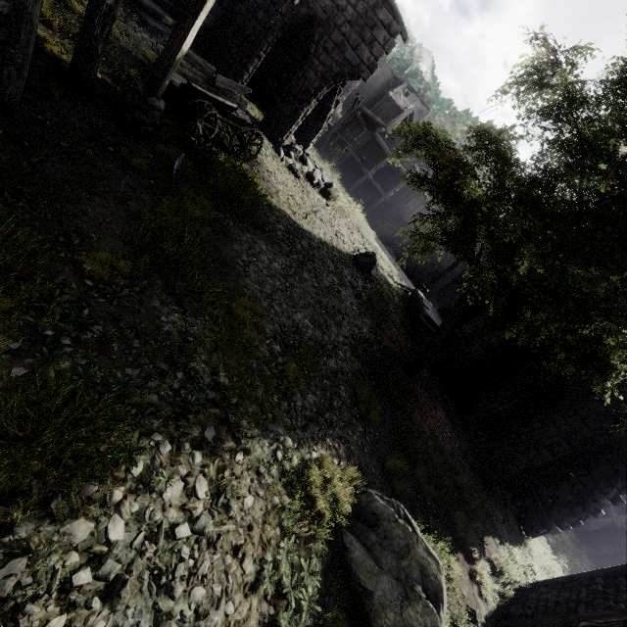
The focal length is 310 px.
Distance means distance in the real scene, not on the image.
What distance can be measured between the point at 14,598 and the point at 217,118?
10434 mm

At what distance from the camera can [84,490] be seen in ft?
10.1

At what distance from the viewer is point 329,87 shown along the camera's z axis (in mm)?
13500

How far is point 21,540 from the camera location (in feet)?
8.61

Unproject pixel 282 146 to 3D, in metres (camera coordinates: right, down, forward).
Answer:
(-1.48, -8.00, 15.01)

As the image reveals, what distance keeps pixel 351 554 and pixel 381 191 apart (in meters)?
26.2

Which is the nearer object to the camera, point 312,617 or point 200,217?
point 312,617

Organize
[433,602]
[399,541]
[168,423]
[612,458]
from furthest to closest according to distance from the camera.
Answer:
[612,458]
[399,541]
[433,602]
[168,423]

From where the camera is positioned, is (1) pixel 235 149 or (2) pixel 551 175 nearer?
(2) pixel 551 175

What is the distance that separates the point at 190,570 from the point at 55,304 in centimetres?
336

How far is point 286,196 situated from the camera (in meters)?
12.4

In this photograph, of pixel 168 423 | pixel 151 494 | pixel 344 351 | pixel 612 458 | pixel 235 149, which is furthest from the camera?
pixel 612 458

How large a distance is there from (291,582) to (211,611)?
1164mm

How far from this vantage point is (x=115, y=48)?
8328 millimetres

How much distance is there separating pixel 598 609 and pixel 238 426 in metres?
8.29

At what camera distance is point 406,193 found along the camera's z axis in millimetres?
28109

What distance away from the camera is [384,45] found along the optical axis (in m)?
12.5

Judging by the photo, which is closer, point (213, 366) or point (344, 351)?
point (213, 366)

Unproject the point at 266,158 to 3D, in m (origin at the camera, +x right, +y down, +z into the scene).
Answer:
(-1.94, -6.46, 13.04)

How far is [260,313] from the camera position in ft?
22.1

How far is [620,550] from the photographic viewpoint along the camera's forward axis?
18484mm

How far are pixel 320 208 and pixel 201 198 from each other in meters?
8.84

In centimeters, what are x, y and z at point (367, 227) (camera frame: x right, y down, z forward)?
(393, -620, 2267)
